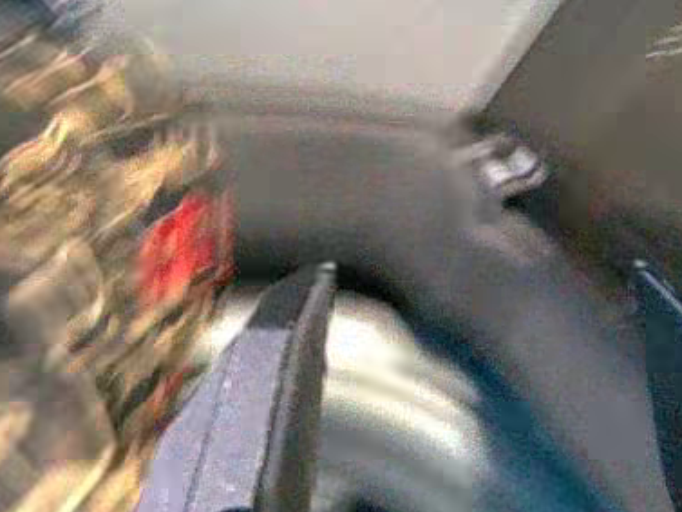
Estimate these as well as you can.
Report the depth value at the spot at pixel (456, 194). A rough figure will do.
43 cm
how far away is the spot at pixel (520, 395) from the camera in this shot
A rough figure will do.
40 cm
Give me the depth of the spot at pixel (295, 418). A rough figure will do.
8 cm
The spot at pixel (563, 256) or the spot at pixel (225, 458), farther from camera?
the spot at pixel (563, 256)
